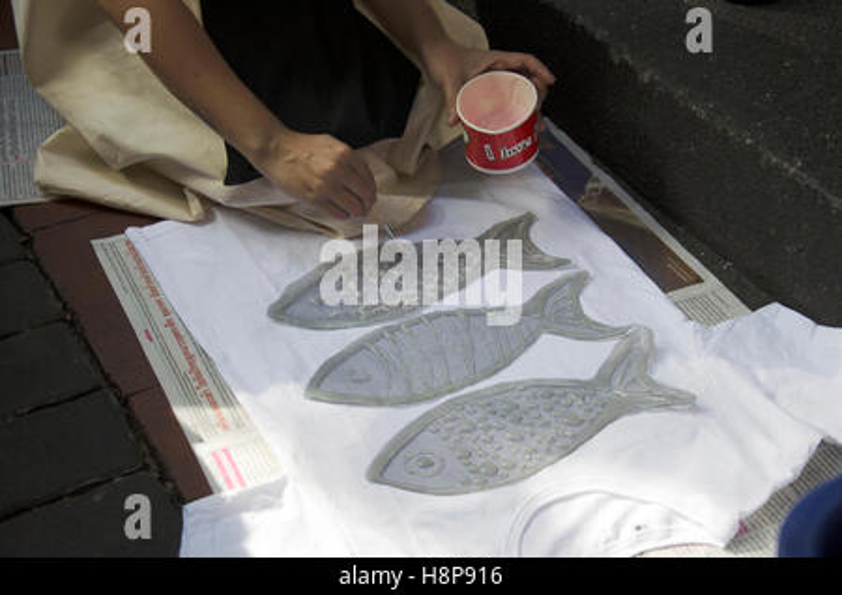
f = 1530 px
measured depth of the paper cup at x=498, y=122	1.66 m
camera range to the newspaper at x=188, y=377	1.56 m
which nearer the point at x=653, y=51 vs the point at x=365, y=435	the point at x=365, y=435
